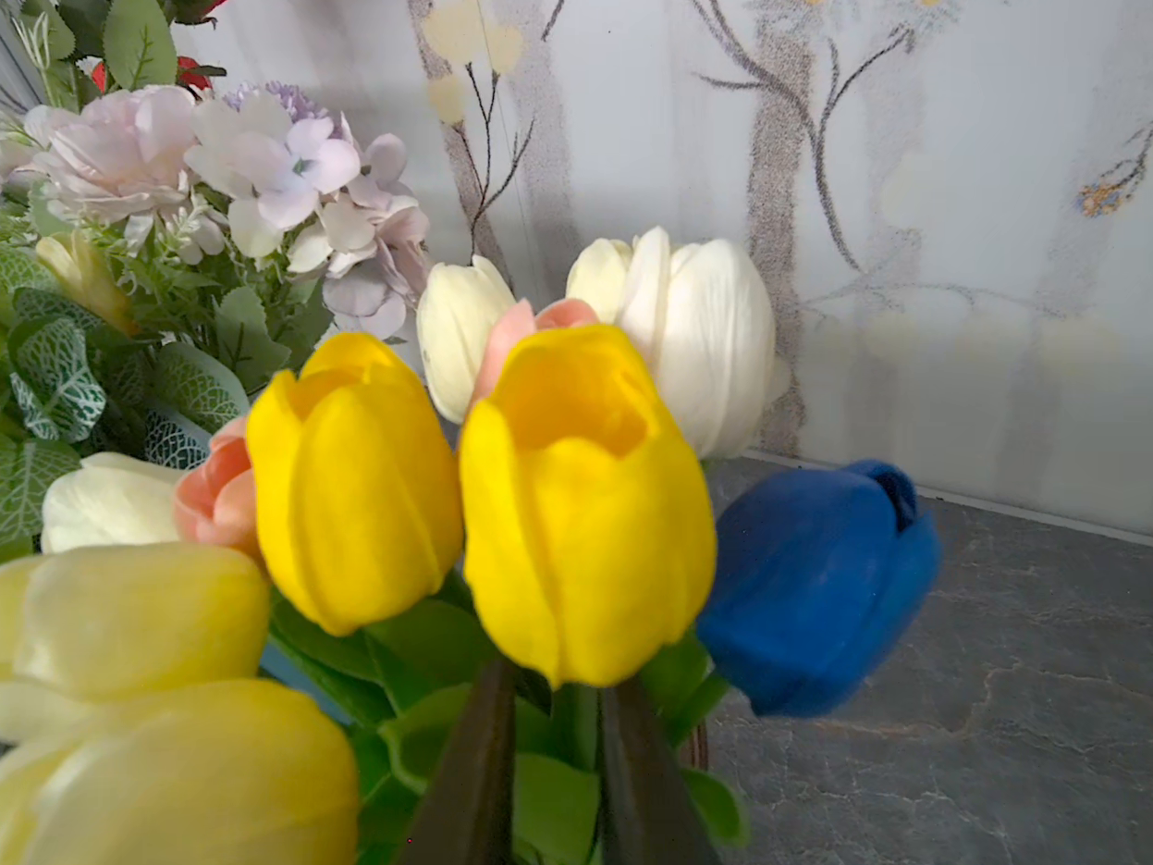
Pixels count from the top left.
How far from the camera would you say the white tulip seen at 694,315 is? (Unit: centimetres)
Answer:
12.6 cm
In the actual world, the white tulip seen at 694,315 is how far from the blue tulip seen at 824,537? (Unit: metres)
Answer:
0.046 m
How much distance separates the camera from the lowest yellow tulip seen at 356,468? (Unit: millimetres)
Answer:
93 mm
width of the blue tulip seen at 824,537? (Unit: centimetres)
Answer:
4.1 cm
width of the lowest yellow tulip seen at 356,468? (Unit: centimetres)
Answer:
3.1 cm
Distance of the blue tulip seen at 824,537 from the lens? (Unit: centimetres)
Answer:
9.8 cm
